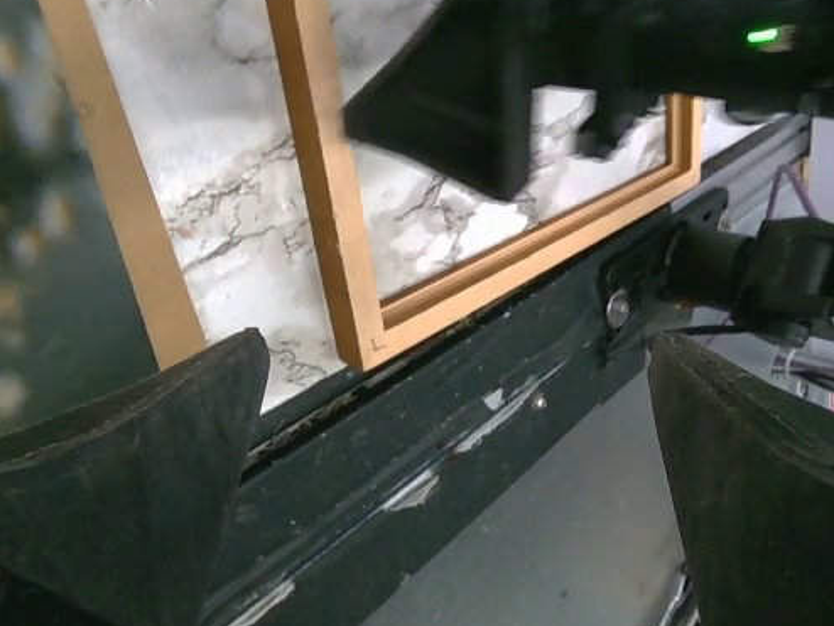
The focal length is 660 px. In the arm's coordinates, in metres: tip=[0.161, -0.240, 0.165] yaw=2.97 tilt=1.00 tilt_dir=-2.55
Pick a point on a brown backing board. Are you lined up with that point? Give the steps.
Brown backing board: pixel (171, 321)
Where the gripper would land if it went straight down: (175, 250)
Offset right in the picture ≈ -0.006 m
Offset up in the picture ≈ -0.026 m
Picture right, in the arm's axes = (cos(yaw), sin(yaw)) = (cos(2.97), sin(2.97)) = (-0.985, 0.171)
Picture up, in the arm's axes = (-sin(yaw), cos(yaw)) = (-0.171, -0.985)
Move = offset right × picture right + offset up × picture up = -0.006 × (-0.985, 0.171) + (-0.026) × (-0.171, -0.985) = (0.010, 0.025) m
Goal = tip + move = (0.161, -0.240) + (0.010, 0.025) = (0.171, -0.215) m
Length of the move = √(0.010² + 0.025²) = 0.027 m
Lined up (within 0.02 m)? 0.027 ≥ 0.02, so no
